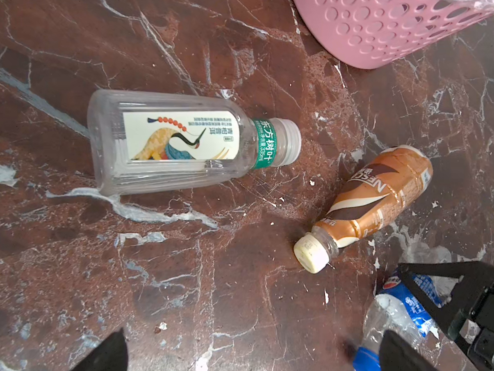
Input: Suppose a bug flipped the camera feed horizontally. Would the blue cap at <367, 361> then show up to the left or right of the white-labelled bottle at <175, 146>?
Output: Left
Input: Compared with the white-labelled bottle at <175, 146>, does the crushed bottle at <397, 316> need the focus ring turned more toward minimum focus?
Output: No
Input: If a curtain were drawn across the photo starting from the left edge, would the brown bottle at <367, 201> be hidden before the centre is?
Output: No
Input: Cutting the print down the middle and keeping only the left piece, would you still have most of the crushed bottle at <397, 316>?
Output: No
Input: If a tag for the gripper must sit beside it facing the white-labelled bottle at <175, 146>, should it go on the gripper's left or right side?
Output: Left
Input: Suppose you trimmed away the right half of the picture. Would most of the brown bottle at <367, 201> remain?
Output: No
